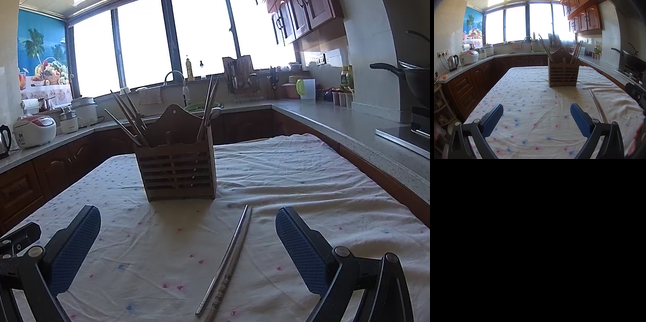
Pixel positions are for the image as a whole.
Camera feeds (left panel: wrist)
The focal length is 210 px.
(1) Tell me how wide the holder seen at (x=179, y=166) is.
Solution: About 152 millimetres, judging by the image.
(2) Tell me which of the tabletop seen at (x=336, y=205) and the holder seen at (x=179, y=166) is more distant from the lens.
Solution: The holder is the more distant one.
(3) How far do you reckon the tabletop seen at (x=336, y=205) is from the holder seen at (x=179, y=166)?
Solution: Roughly 296 millimetres in a straight line.
